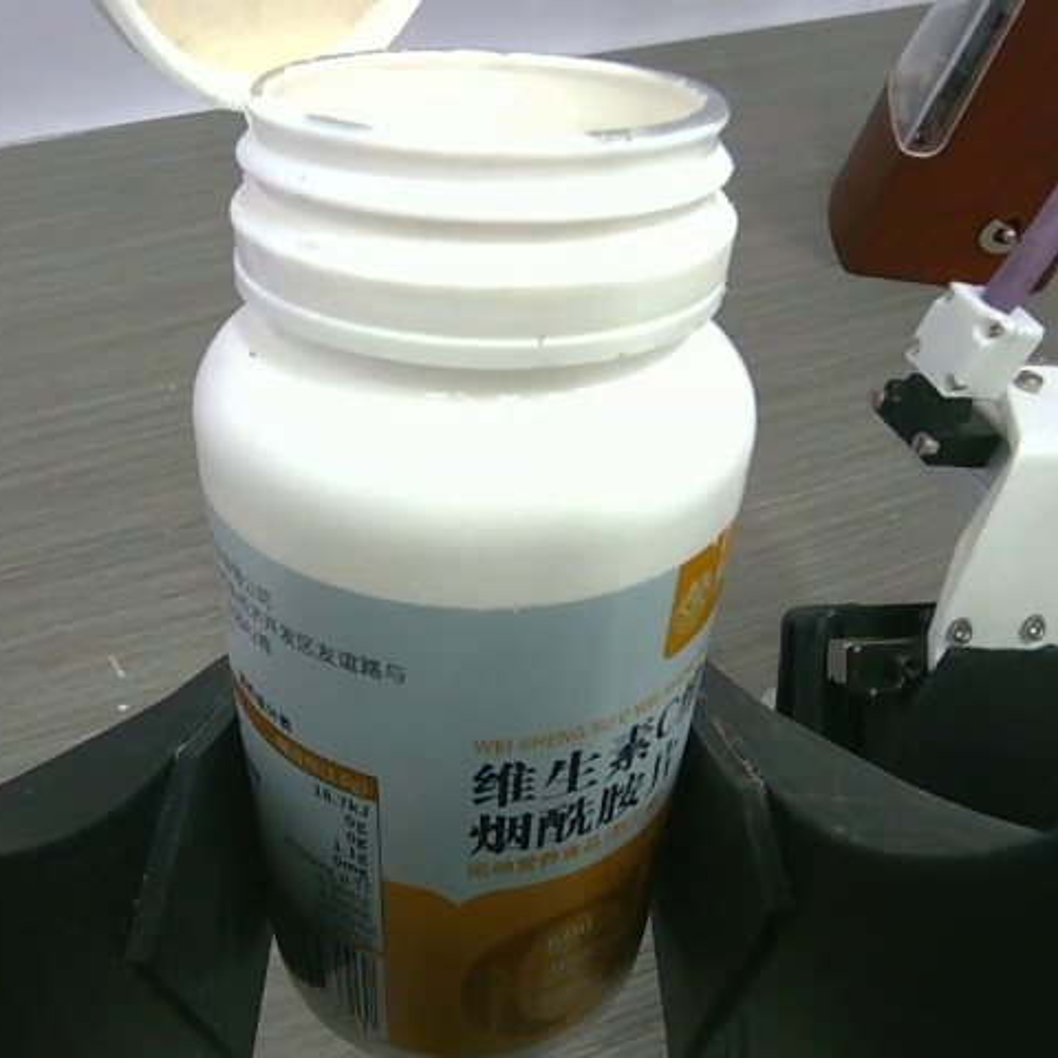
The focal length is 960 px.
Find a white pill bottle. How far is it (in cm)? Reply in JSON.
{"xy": [474, 402], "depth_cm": 6.6}
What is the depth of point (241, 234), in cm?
6.9
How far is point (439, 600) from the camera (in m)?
0.07
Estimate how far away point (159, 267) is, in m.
0.49
